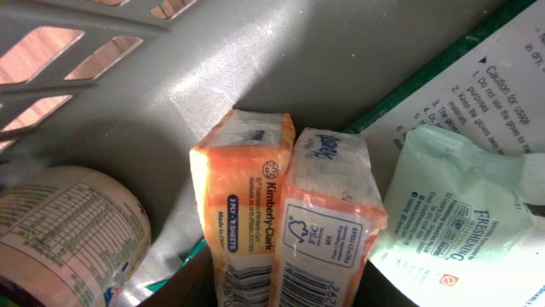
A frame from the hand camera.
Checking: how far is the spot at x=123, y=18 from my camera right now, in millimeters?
Looks like 72 millimeters.
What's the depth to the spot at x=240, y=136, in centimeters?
That's 7.4 centimeters.
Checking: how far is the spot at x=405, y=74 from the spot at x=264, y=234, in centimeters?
I get 7.5 centimeters.
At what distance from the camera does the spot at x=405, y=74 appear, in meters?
That's 0.098 meters.
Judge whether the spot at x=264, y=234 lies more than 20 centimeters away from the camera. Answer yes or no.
No
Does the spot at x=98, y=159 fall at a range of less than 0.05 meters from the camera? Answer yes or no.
No
